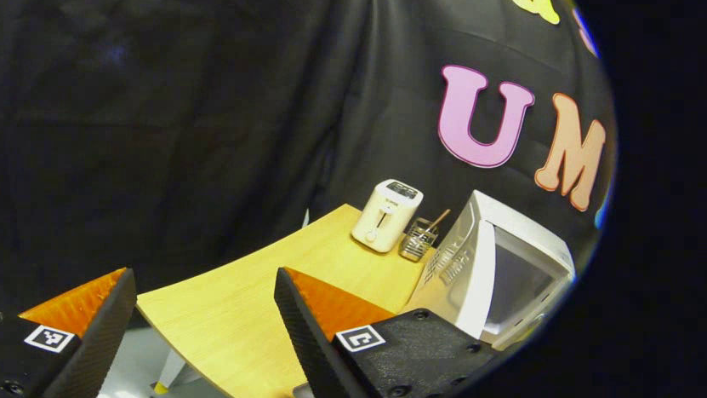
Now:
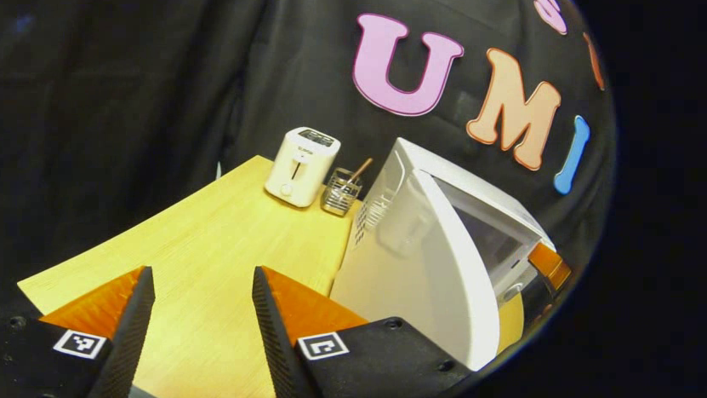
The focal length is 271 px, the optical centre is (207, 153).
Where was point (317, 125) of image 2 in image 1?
[404, 178]
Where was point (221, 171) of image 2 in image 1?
[310, 217]
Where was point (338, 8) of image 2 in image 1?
[423, 59]
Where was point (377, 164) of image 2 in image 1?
[453, 214]
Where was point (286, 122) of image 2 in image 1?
[376, 175]
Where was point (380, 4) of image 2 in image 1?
[461, 54]
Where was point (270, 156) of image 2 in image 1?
[359, 206]
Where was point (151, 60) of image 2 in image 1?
[261, 114]
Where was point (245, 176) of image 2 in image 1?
[334, 223]
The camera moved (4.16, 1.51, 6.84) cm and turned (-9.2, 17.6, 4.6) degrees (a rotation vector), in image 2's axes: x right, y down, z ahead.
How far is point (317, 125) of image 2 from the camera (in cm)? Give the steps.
Same point in image 1: (404, 178)
Lens distortion: too large to triangulate
Depth ≈ 76.6 cm
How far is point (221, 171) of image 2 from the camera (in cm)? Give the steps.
Same point in image 1: (310, 217)
Lens distortion: too large to triangulate
Depth ≈ 95.8 cm
